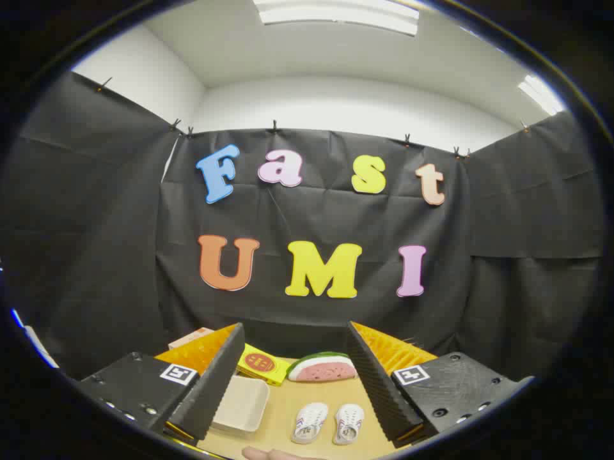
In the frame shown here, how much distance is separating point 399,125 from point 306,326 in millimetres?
1446

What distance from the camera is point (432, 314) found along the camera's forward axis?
2.803 feet

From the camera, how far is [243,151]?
3.388 feet

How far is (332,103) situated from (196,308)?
5.402ft

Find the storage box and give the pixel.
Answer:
[240,404]

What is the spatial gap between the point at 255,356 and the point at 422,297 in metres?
0.850

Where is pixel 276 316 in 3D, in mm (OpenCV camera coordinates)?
(-144, 474, 899)

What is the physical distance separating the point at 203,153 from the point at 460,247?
1.576 meters

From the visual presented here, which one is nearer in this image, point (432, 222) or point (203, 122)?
point (432, 222)

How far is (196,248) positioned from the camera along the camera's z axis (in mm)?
963

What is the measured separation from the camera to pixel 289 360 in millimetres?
768

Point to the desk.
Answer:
(296, 402)

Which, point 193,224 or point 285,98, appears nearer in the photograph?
point 193,224

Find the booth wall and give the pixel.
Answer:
(98,255)

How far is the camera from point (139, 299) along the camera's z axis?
756mm

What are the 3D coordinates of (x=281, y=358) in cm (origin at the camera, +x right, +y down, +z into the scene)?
(-11.9, 69.7, 78.6)

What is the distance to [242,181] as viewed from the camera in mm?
1004

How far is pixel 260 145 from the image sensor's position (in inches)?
40.67

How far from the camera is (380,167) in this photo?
3.187ft
